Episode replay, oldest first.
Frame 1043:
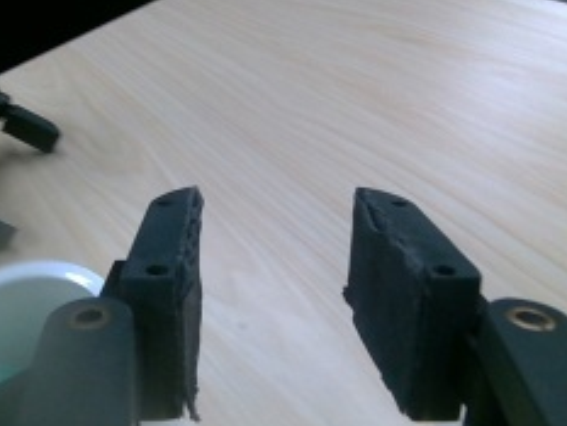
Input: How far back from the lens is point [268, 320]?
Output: 264 millimetres
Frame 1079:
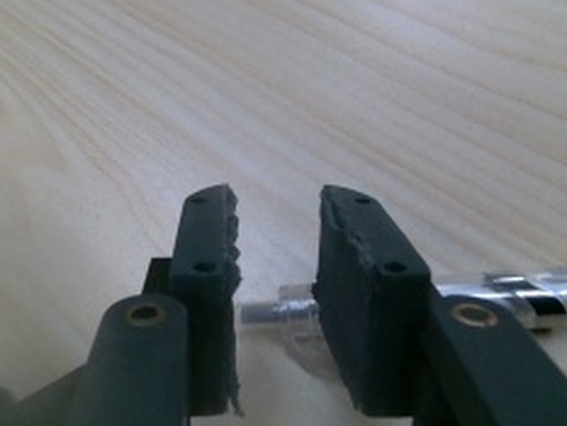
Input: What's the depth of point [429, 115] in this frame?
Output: 149 millimetres
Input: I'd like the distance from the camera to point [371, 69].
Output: 161 millimetres
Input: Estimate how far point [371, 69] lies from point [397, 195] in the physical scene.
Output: 46 millimetres
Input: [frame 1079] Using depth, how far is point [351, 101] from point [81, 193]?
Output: 83 millimetres
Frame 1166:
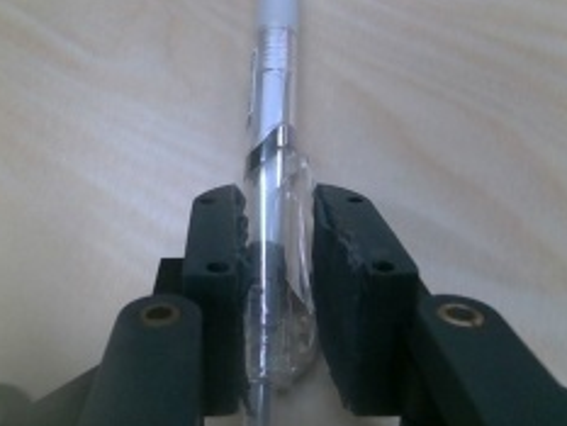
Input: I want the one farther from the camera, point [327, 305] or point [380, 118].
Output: point [380, 118]
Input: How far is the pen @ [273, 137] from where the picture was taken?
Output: 105 millimetres
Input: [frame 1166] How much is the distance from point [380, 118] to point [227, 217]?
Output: 60 millimetres
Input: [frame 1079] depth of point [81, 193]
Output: 149 millimetres
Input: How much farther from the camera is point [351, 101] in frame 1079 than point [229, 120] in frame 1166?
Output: 22 millimetres
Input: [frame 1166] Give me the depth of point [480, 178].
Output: 122 millimetres
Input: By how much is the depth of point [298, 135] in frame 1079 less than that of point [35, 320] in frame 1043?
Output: 36 millimetres
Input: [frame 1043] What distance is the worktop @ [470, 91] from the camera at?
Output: 374 millimetres
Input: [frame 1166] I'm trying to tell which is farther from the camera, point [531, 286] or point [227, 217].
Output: point [531, 286]
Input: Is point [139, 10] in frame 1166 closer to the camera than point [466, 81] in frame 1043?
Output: yes
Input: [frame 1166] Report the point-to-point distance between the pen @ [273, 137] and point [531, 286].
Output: 60 millimetres
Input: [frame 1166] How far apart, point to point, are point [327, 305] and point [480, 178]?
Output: 56 millimetres
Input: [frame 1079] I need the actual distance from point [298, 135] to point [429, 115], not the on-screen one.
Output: 36 millimetres
